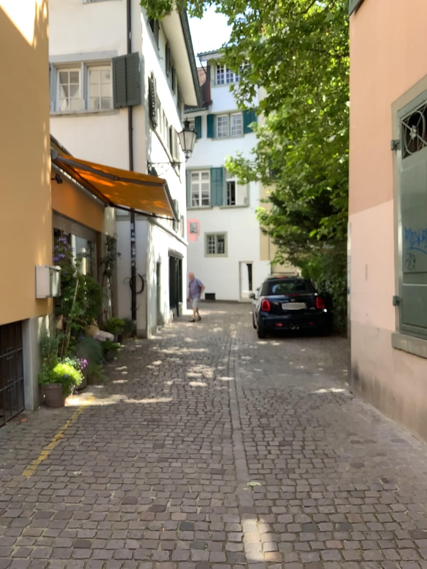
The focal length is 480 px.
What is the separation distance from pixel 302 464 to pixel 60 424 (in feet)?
7.80

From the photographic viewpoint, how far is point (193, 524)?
2.80 metres

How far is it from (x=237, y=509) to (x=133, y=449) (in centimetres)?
131

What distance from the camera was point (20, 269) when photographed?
4.77 meters

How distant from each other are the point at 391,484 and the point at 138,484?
174 centimetres

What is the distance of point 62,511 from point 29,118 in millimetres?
3878

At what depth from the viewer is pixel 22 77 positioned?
4828 millimetres

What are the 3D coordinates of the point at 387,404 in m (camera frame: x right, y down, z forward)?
(1.71, 1.21, 4.74)

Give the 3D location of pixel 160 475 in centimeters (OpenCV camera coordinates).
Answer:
(-39, 140, 347)

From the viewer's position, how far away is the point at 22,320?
4891 millimetres

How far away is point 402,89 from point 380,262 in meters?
1.63

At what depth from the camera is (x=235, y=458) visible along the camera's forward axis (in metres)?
3.82

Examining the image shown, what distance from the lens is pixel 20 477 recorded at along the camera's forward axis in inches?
134

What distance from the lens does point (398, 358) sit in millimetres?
4625

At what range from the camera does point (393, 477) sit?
3.36 metres

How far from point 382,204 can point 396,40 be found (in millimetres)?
1528

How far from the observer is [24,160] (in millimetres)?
4906

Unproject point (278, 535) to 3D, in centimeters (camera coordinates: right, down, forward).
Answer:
(36, 141, 267)
